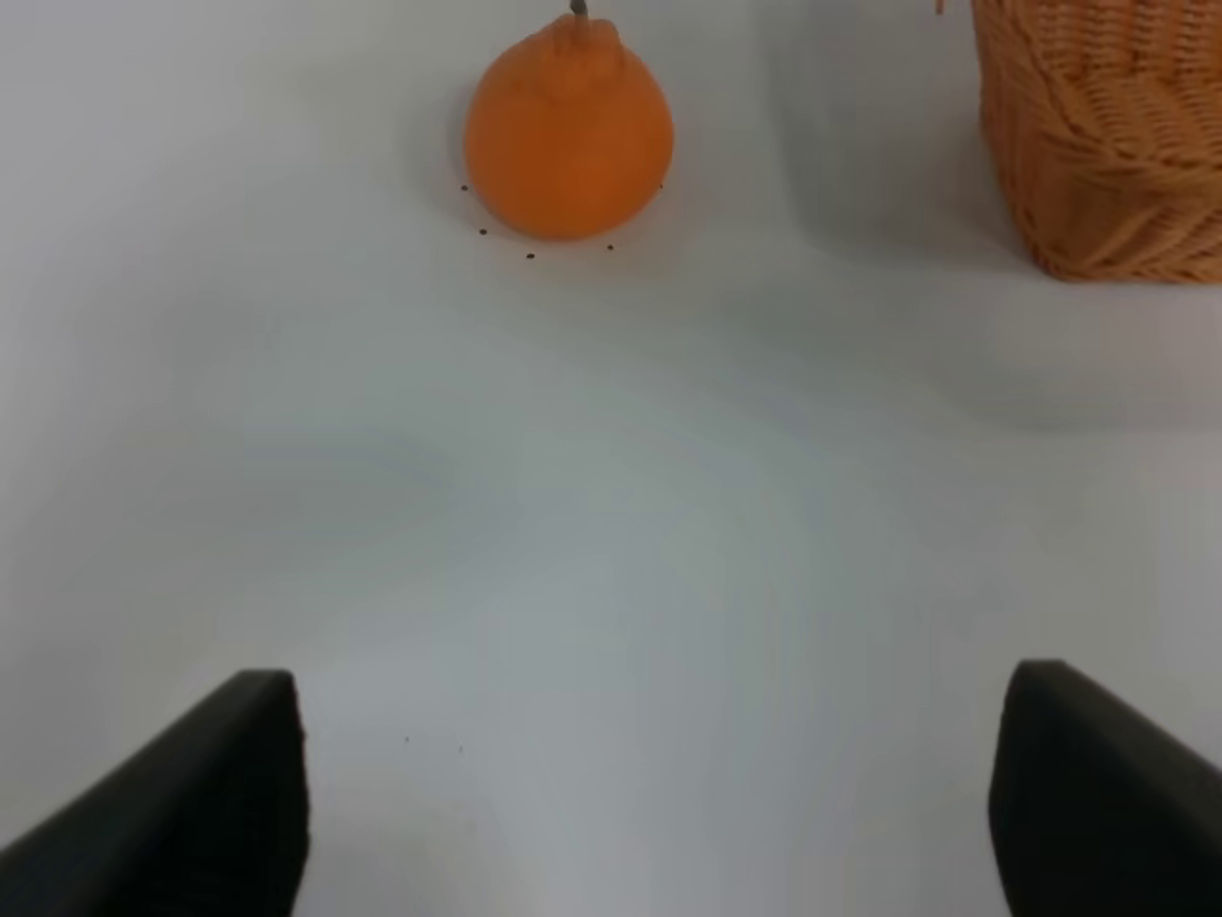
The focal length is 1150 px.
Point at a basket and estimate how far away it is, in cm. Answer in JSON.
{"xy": [1100, 144], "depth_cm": 39.7}
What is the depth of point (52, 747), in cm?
36.1
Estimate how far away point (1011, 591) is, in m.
0.401
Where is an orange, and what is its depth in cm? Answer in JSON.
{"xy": [569, 136], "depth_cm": 43.9}
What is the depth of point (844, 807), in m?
0.360
